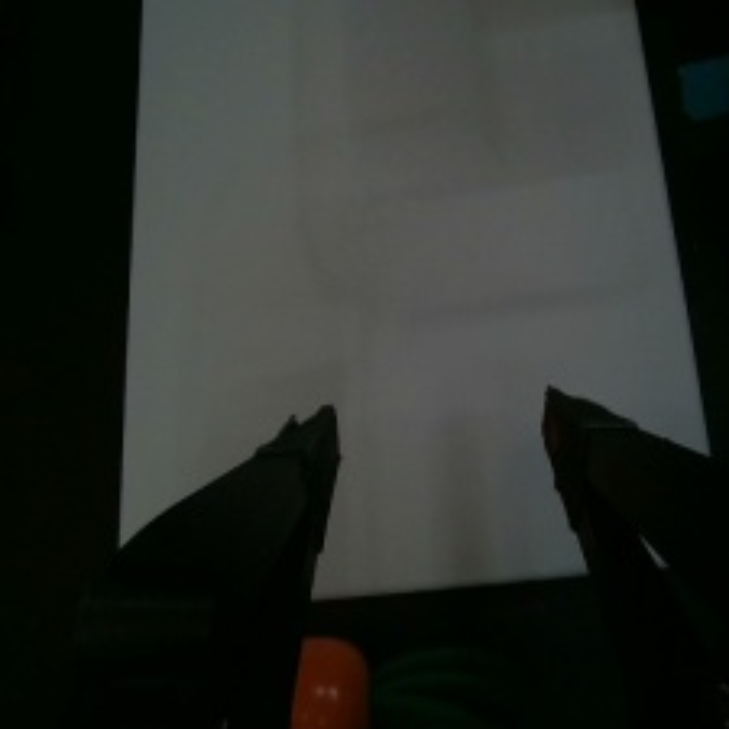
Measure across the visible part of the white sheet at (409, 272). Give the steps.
Actual size ≈ 26.6 cm
Edges: (131, 272), (678, 272)
Apparent size = 678 - 131 = 547 px
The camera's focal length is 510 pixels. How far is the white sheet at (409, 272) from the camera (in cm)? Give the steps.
Distance from the camera = focal length · actual size / apparent size = 510 · 26.6 / 547 = 24.8 cm
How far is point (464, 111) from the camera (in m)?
0.251
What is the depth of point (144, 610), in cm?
7.1
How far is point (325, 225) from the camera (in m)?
0.250
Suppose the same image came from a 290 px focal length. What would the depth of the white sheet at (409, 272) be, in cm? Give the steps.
Distance from the camera = focal length · actual size / apparent size = 290 · 26.6 / 547 = 14.1 cm
